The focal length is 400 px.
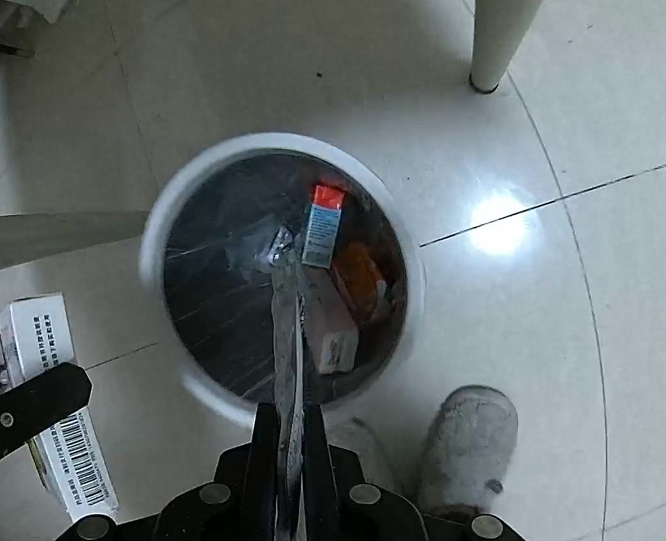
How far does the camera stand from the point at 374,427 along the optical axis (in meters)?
0.564

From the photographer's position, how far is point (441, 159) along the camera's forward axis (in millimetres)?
498

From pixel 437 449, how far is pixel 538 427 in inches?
6.54

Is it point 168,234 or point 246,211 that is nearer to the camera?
point 168,234

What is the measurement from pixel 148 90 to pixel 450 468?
77.9 cm

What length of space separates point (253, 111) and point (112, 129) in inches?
11.94

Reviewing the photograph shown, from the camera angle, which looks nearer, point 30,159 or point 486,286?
point 486,286

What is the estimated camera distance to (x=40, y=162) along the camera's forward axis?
699 millimetres

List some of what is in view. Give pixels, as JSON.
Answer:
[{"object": "silver blister pack", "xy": [287, 342]}]

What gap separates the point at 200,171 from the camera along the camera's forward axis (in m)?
0.317

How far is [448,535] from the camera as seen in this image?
0.064 metres

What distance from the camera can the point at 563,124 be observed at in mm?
447

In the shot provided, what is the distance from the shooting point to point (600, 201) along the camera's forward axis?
0.446m

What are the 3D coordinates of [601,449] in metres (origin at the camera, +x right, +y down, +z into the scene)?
(0.442, 0.266, 0.475)

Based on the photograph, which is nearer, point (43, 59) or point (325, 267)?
point (325, 267)

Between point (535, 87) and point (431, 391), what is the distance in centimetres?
45.7

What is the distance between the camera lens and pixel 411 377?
54.2cm

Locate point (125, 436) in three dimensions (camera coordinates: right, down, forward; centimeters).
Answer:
(-44.5, 35.4, 71.2)
